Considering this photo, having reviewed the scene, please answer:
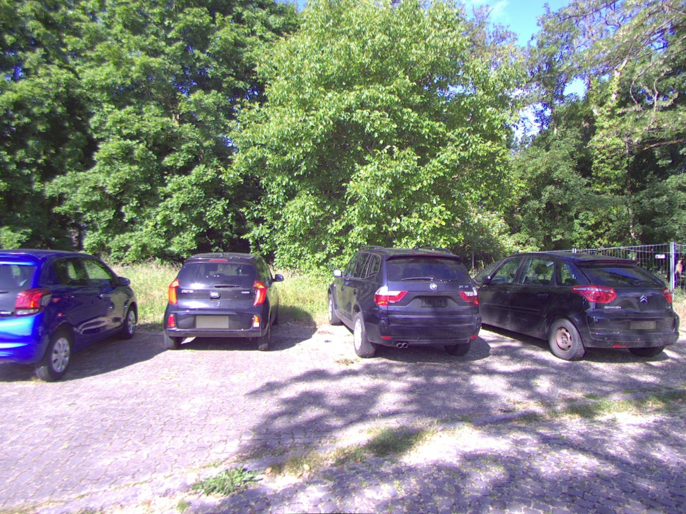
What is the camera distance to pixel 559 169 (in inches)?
984

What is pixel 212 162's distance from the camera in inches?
705

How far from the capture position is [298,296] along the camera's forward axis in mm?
10357

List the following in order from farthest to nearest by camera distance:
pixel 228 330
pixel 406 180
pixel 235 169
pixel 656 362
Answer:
pixel 235 169
pixel 406 180
pixel 656 362
pixel 228 330

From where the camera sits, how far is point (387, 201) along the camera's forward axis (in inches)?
519

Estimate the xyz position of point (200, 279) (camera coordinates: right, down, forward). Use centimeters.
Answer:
(-209, 31, 614)

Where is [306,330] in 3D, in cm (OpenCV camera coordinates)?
(-73, 141, 836)

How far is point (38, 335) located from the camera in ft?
15.2

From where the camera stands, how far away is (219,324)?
637 centimetres

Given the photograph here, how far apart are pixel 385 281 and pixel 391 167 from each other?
22.6 feet

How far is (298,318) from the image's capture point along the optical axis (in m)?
9.48

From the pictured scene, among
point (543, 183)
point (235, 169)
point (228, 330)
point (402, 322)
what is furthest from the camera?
point (543, 183)

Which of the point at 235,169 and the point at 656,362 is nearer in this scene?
the point at 656,362

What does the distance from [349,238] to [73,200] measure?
12.8 m

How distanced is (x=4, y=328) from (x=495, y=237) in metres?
23.1

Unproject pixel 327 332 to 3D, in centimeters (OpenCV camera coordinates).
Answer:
(-30, 141, 820)

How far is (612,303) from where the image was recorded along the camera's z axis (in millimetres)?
6325

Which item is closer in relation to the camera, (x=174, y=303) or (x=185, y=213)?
(x=174, y=303)

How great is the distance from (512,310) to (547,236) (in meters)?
24.1

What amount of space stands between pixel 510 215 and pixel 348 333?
26.8m

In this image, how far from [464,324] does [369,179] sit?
7.10 metres

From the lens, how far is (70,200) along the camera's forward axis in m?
17.9

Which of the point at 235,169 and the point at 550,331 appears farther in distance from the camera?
the point at 235,169
